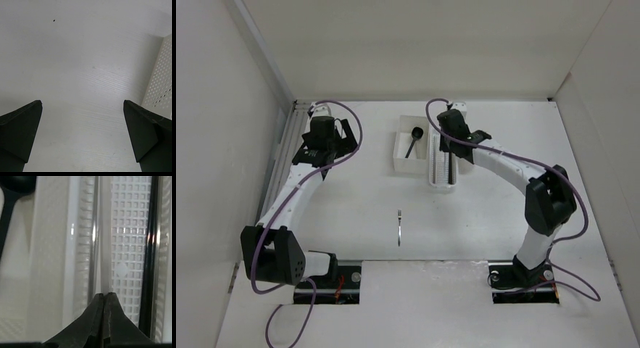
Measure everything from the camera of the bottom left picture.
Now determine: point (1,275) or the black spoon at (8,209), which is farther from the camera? point (1,275)
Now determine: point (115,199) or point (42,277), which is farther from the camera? point (115,199)
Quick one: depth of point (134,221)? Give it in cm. 27.0 cm
